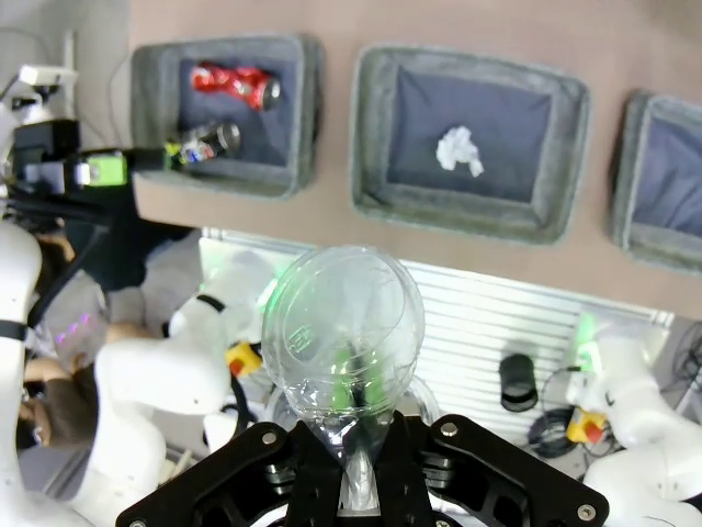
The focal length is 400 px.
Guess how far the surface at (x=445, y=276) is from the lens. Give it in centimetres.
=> I'd estimate 76.4 cm.
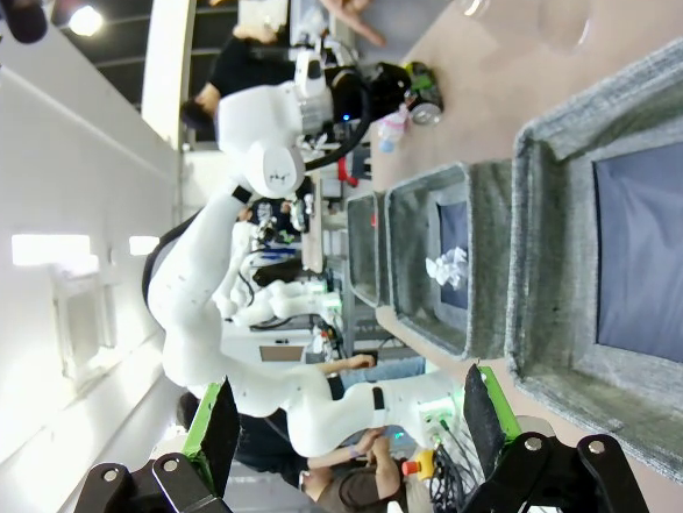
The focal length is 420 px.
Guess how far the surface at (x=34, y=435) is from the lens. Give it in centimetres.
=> I'd estimate 180.6 cm.
